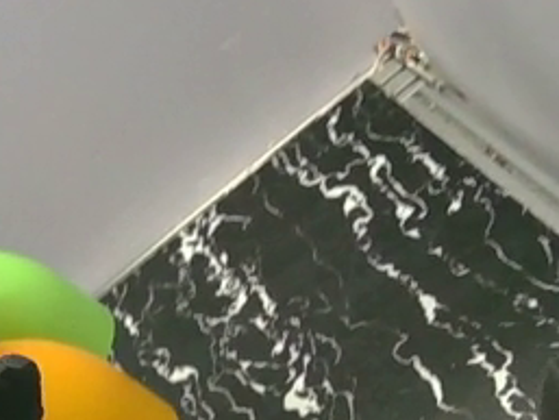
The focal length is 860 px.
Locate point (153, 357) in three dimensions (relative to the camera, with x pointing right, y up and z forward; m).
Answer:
(-0.116, -0.138, 0.794)

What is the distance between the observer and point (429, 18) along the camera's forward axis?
77.2 centimetres

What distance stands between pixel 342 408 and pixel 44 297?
0.816 feet

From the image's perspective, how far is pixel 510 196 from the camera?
686mm

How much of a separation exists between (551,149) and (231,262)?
31.6cm

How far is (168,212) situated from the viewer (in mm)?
912

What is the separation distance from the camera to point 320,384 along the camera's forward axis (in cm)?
66.7

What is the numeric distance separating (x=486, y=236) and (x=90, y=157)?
1.339ft

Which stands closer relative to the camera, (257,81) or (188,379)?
(188,379)

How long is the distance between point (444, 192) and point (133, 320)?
0.332 meters

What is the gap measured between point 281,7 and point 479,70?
233 millimetres

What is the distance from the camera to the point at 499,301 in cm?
62.5

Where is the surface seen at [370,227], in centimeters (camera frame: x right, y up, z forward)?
(8.1, -1.6, 75.0)

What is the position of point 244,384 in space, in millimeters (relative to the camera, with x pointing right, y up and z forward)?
(-29, -146, 712)

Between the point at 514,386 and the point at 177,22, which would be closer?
the point at 514,386

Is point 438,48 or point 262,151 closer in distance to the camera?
point 438,48

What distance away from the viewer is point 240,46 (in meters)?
0.870

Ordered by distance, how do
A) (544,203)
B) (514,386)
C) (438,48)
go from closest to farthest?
1. (514,386)
2. (544,203)
3. (438,48)

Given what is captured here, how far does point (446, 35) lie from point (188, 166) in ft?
1.009

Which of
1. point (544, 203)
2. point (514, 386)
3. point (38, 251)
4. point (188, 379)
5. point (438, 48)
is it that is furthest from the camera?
point (38, 251)

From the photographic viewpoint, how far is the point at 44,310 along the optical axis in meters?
0.502

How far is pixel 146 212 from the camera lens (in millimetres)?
914

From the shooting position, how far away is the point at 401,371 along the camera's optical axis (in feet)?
2.077
